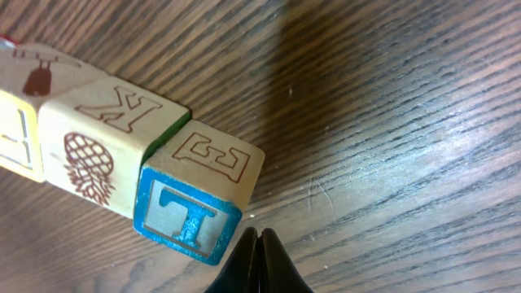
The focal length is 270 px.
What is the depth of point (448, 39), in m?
0.068
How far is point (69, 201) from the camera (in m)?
0.137
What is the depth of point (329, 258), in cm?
11.6
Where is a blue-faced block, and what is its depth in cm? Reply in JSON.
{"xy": [199, 173], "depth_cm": 7.8}
